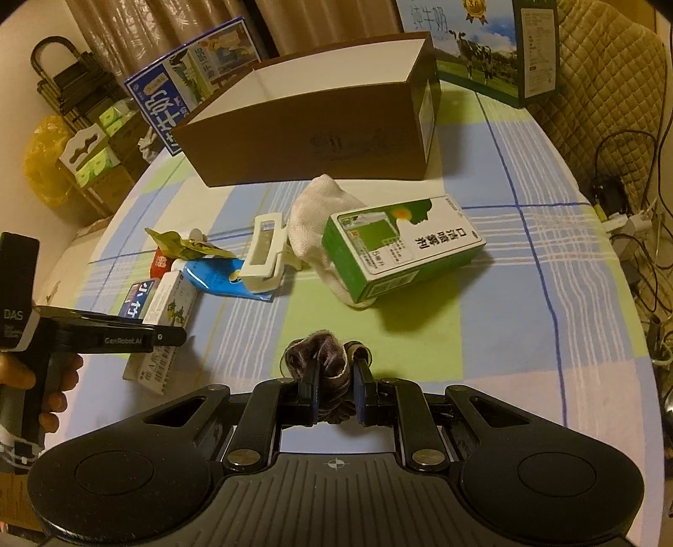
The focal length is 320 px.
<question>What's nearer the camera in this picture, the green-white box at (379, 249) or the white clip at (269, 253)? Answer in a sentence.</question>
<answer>Of the white clip at (269, 253) and the green-white box at (379, 249), the one nearer the lens is the green-white box.</answer>
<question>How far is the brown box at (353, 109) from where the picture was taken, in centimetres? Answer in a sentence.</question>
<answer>The estimated depth of the brown box at (353, 109) from the camera is 27.3 centimetres.</answer>
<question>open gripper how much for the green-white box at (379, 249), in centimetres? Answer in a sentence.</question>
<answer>Measured across, the green-white box at (379, 249) comes to 5.9 centimetres.</answer>
